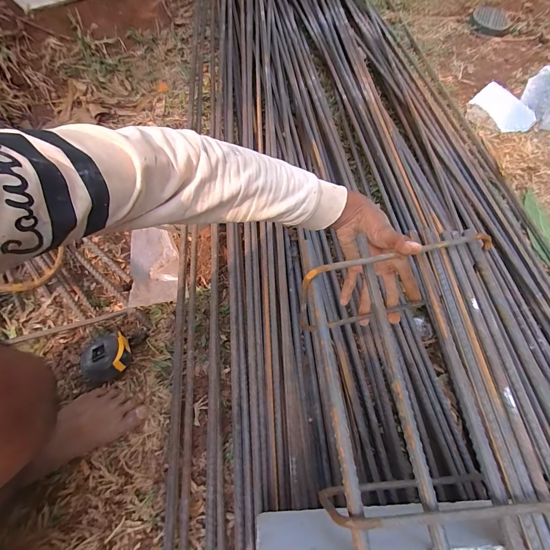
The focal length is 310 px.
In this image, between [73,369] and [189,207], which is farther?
[73,369]

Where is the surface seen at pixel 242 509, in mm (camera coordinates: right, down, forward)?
(-47, 335, 439)

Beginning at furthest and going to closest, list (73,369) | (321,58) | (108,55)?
(321,58) → (108,55) → (73,369)

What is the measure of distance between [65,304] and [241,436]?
1.543 ft

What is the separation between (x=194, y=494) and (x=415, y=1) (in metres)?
2.128

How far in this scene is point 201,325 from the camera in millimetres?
612

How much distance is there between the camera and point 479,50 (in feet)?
4.249

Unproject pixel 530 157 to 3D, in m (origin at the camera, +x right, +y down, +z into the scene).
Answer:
(0.754, -0.346, 0.905)

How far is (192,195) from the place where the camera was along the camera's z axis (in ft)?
0.996

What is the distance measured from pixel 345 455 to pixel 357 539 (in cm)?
5.9

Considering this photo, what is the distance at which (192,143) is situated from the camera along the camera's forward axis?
303 mm

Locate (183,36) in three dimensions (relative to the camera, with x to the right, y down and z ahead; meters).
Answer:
(-0.346, -0.903, 1.164)

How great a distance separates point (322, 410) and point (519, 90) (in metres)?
1.407

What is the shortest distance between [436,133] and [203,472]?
100.7cm

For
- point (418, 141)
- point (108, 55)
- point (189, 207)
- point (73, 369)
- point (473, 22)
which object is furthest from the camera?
point (473, 22)

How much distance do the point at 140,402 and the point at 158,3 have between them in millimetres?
1476

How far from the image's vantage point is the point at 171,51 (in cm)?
109.7

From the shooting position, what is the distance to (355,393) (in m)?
0.525

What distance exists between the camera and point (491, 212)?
0.755 meters

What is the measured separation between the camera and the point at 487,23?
143.8 centimetres

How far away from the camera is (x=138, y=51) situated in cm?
106.8

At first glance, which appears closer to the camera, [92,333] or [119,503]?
[119,503]

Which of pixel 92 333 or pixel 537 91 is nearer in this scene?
pixel 92 333
